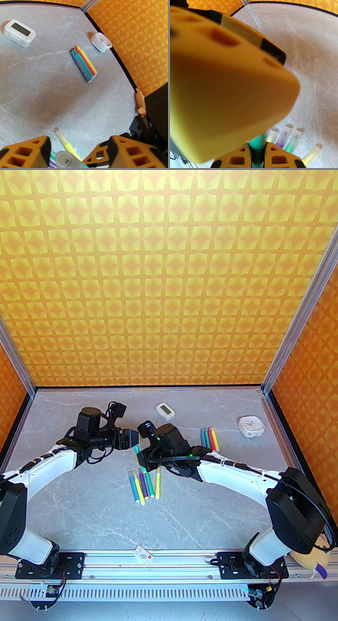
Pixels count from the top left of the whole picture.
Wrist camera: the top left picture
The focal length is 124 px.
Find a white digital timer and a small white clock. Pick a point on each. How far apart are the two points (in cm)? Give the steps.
White digital timer: at (19, 32), depth: about 27.3 cm
Small white clock: at (100, 42), depth: about 49.5 cm
Difference in the image plane: about 25.0 cm
Depth difference = 49.5 - 27.3 = 22.2 cm
Total distance = sqrt(difference in the image plane^2 + depth difference^2) = sqrt(25.0^2 + 22.2^2) = 33.4 cm
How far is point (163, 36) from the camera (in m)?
0.496
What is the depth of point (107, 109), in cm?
40.4
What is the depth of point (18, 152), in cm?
6.0
